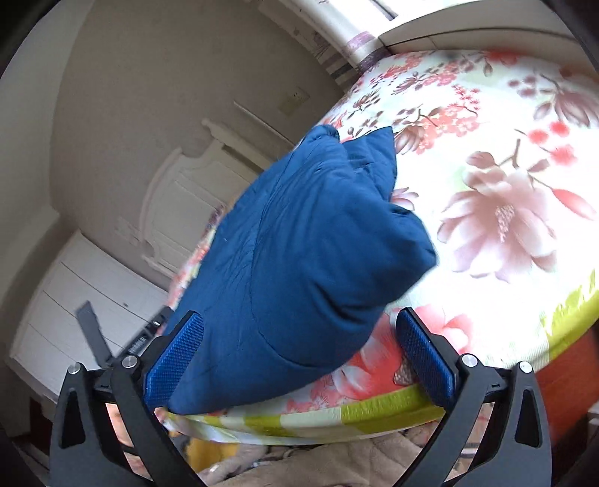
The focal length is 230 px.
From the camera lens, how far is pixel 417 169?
166mm

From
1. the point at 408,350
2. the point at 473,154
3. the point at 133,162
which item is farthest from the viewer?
the point at 133,162

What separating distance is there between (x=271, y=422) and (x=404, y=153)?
0.26 m

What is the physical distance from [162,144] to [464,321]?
64.98 inches

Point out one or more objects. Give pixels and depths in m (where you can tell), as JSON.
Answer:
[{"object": "white wardrobe", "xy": [71, 320]}, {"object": "headboard", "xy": [179, 199], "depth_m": 1.446}, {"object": "floral bedspread", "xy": [505, 169]}, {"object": "coat", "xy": [300, 244]}]

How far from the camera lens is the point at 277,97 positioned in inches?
41.02

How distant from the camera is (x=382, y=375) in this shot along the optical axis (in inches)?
4.19

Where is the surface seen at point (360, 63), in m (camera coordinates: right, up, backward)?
(0.140, 0.445, -0.410)

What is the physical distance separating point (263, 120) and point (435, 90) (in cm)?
114.4

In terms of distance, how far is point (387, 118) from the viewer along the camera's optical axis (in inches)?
9.40

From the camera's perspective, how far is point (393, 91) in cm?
25.7

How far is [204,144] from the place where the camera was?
121.5 centimetres

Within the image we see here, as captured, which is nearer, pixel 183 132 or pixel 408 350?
pixel 408 350

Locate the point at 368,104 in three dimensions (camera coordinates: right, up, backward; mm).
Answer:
(107, 233, -311)

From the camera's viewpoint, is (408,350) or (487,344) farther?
(408,350)

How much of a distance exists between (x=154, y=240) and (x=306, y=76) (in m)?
1.71

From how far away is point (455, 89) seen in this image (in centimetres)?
15.7

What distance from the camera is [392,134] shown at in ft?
0.69
